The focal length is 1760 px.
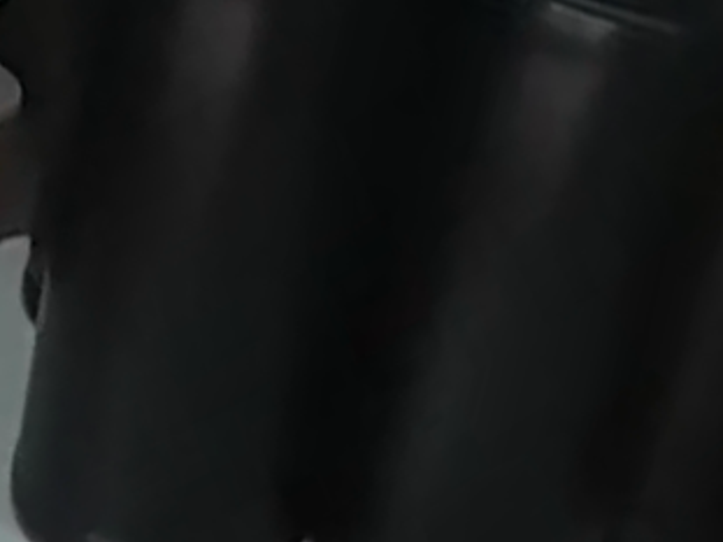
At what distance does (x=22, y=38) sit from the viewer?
77.3cm

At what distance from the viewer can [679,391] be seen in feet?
1.570

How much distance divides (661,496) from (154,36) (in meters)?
0.192

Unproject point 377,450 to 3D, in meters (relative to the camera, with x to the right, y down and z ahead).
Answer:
(0.004, 0.047, 0.460)

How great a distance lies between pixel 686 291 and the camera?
1.536ft

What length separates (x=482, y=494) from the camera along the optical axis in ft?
1.551

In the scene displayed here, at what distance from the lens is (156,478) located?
0.439 meters

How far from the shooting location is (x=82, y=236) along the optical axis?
447 millimetres

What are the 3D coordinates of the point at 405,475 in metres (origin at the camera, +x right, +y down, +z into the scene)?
(0.012, 0.054, 0.466)

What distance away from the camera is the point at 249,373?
0.438 meters

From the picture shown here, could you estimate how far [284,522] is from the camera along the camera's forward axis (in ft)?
1.499

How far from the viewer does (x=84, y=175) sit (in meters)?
0.448

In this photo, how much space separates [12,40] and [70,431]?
1.219ft

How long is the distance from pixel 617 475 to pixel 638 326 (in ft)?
0.141

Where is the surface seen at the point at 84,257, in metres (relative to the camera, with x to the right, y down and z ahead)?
(-0.070, -0.004, 0.444)
